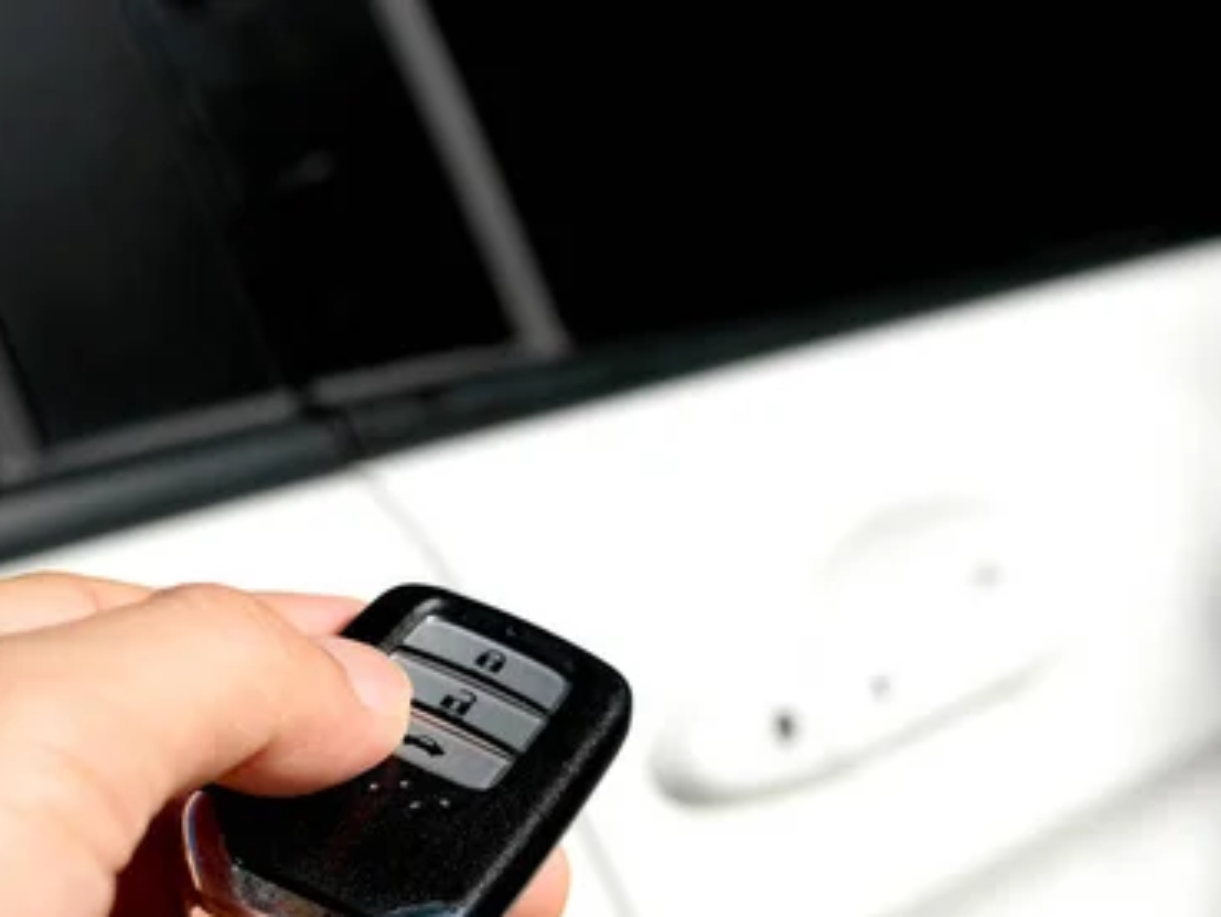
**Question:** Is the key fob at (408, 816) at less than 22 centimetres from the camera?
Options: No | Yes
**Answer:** No

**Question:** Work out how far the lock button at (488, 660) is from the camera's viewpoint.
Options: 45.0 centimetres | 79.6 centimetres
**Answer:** 45.0 centimetres

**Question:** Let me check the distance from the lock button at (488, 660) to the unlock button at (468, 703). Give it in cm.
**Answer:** 0.7 centimetres

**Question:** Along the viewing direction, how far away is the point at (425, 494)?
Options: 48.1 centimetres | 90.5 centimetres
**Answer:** 48.1 centimetres

